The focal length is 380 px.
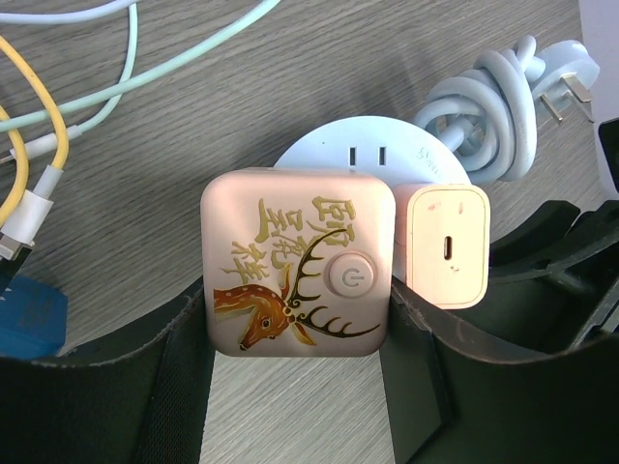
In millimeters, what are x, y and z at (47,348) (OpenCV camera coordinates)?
(-72, 31, 103)

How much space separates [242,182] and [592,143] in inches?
16.12

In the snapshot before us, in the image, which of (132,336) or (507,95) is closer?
(132,336)

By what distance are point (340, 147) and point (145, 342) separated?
0.114 meters

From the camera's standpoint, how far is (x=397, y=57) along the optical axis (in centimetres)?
23.0

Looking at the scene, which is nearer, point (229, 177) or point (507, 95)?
point (229, 177)

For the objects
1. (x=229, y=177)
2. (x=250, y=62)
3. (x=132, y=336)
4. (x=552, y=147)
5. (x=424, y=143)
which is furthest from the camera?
(x=552, y=147)

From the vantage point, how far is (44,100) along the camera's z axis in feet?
0.373

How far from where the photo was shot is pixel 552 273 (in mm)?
149

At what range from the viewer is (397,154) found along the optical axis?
6.35 inches

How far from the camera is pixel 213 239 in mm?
108

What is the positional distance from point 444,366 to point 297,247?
0.165 feet

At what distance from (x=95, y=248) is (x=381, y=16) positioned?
19.7 cm

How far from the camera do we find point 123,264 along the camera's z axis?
16.4cm

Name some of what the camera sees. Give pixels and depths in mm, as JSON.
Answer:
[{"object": "yellow lead", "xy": [39, 184], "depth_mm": 111}, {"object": "round white socket", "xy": [368, 145], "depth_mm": 162}, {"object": "smaller pink charger", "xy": [447, 246], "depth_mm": 132}, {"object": "plug", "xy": [447, 275], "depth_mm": 132}]

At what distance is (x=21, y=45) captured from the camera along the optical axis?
137 millimetres

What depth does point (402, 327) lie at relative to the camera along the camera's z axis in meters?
0.106

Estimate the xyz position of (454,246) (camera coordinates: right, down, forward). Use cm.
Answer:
(5.0, 0.4, 13.1)
